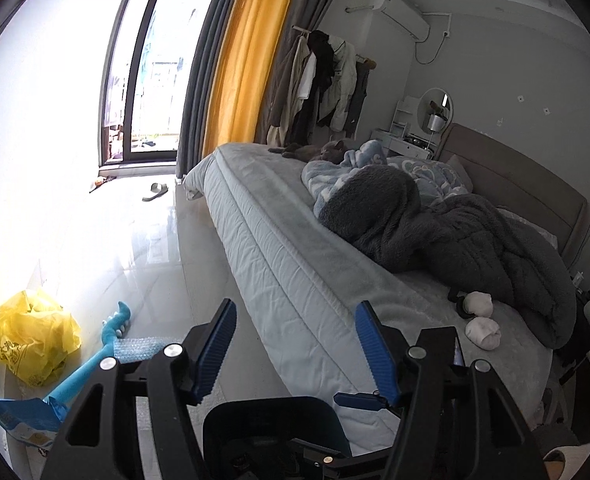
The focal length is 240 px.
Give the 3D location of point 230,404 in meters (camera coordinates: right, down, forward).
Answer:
(-0.101, 0.255, 0.302)

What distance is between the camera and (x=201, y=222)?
49.20 inches

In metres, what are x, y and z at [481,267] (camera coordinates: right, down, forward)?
(0.433, 0.062, 0.435)

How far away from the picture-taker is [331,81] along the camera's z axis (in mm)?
1633

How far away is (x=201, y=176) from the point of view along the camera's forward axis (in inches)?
42.82

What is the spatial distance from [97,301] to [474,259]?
1.172 metres

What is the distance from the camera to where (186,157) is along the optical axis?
159.9 centimetres

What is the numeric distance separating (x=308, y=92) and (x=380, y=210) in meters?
1.462

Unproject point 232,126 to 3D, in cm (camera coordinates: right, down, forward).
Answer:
(-47.1, -85.4, 164.0)

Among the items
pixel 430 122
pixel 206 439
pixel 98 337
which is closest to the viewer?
pixel 206 439

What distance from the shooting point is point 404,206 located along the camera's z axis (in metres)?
0.438

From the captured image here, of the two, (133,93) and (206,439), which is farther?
(133,93)

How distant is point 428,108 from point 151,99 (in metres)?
2.699

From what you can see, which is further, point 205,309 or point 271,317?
point 205,309

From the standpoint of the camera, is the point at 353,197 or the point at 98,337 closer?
the point at 353,197

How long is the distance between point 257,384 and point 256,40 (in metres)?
2.033

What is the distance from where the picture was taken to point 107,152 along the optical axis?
5.043ft

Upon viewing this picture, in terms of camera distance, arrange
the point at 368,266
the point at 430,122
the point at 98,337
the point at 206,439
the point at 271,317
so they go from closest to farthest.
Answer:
the point at 206,439 < the point at 368,266 < the point at 271,317 < the point at 98,337 < the point at 430,122

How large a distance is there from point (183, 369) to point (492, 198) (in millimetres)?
2159

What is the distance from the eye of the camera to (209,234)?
1.176m

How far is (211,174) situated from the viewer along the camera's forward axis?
0.977m

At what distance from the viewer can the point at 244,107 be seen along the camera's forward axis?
1629 millimetres

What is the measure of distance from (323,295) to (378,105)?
2.541 metres
